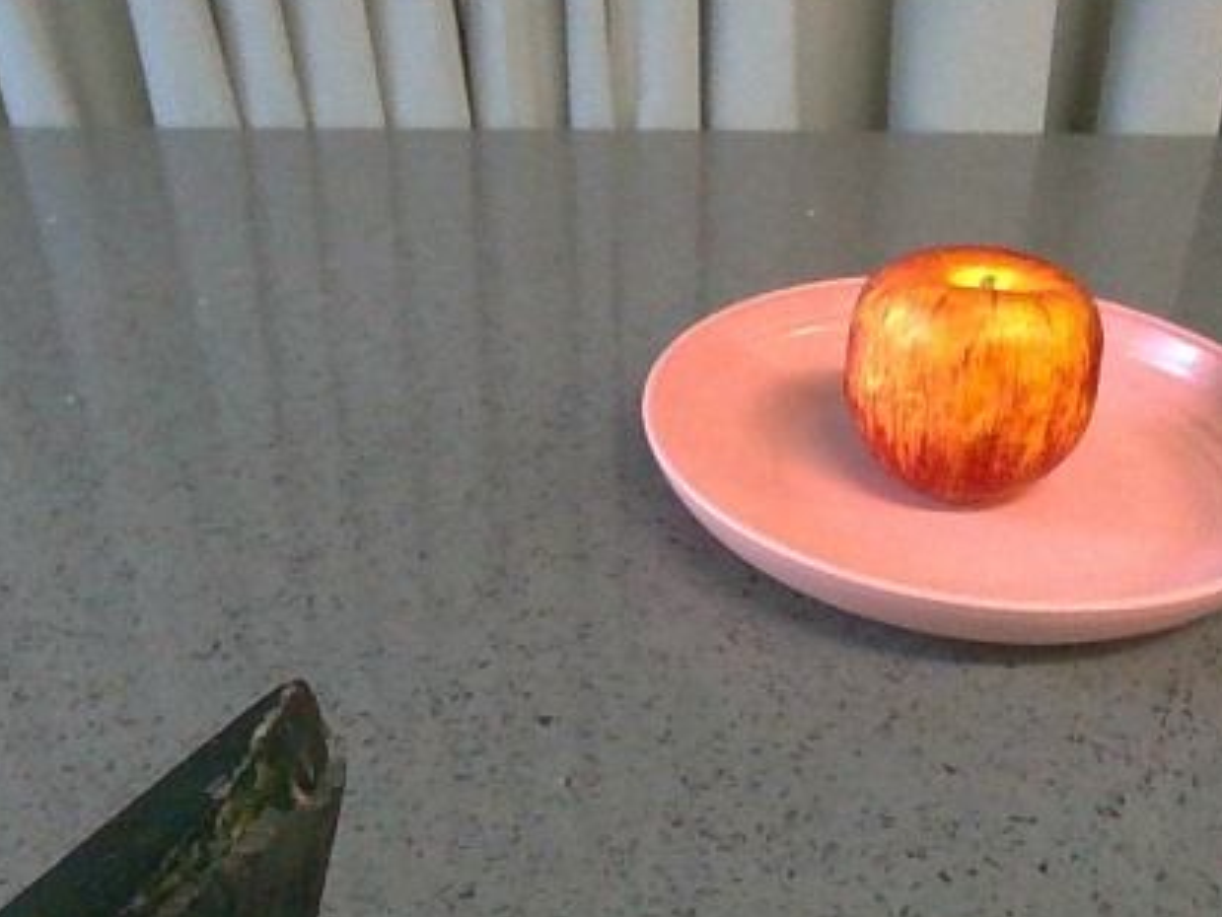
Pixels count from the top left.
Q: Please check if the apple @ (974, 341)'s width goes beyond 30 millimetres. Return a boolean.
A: true
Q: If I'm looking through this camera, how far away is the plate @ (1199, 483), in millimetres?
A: 346 millimetres
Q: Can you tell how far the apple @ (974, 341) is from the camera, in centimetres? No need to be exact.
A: 30 centimetres
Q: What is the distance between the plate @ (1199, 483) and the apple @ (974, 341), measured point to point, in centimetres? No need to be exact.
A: 10 centimetres
